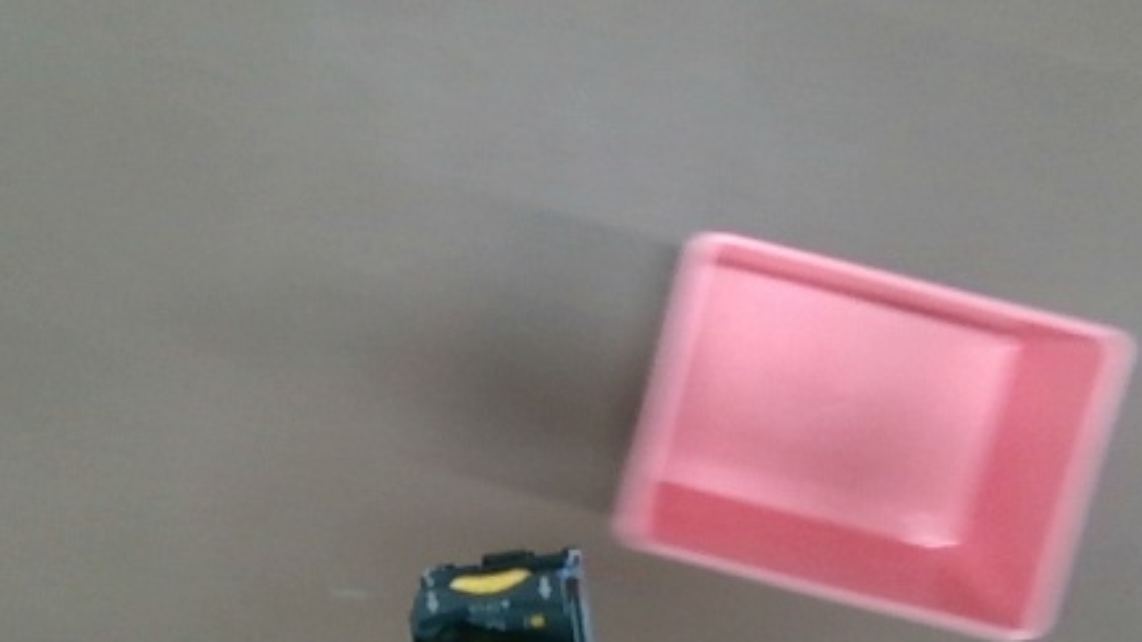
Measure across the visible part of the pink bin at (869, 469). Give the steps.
Physical span: about 16.0 cm
Edges: (648, 383), (1090, 493)
Span in the image = sqrt((1090 - 648)^2 + (493 - 383)^2) = 455 px
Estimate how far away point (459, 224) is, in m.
0.398
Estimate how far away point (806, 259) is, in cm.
34.6
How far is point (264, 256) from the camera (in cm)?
40.3
